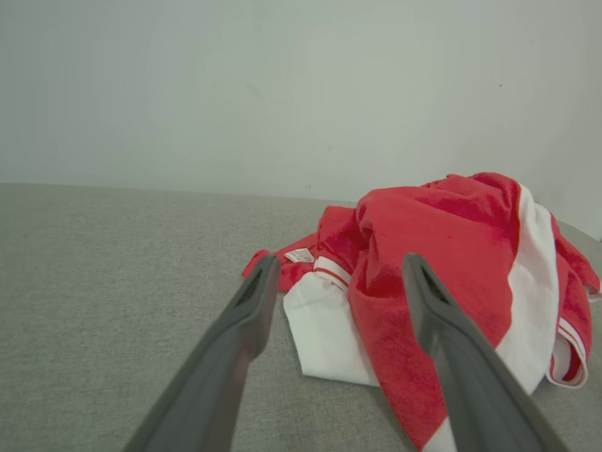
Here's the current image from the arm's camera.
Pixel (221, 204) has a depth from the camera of 0.359 metres.
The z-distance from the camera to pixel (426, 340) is 0.076 metres.
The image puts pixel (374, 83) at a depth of 0.589 metres.
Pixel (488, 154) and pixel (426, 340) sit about 0.830 metres from each other.
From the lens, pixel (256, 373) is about 0.182 metres away.
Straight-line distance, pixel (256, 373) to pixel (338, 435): 0.056 metres.
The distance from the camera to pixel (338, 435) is 0.156 metres.
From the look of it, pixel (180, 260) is 0.258 metres from the camera.
